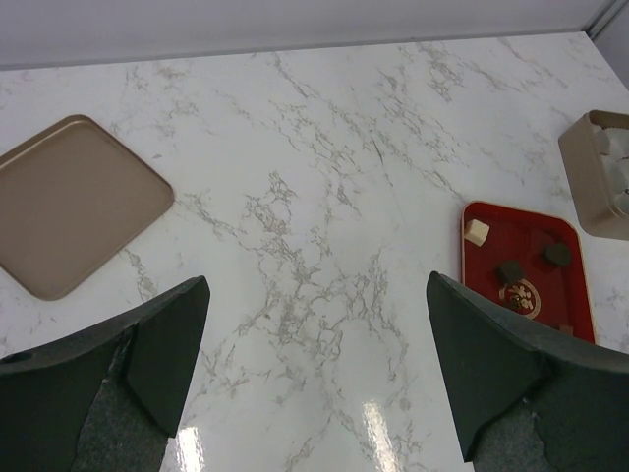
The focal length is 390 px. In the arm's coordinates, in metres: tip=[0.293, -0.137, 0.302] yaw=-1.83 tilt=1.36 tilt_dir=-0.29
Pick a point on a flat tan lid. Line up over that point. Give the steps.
Flat tan lid: pixel (74, 202)
Going straight down, the gripper lands at: (281, 379)
Gap right in the picture: about -0.254 m
Gap up in the picture: about 0.192 m
Picture right, in the arm's axes = (cos(yaw), sin(yaw)) = (cos(-1.83), sin(-1.83)) = (-0.256, -0.967)
Picture up, in the arm's axes = (-sin(yaw), cos(yaw)) = (0.967, -0.256)
Move = gap right * picture right + gap up * picture up = -0.254 * (-0.256, -0.967) + 0.192 * (0.967, -0.256) = (0.251, 0.196) m
New position = tip + move = (0.293, -0.137) + (0.251, 0.196) = (0.544, 0.059) m
Distance to move = sqrt(0.251^2 + 0.196^2) = 0.318 m
Lined up before moving (within 0.02 m)? 0.318 >= 0.02, so no
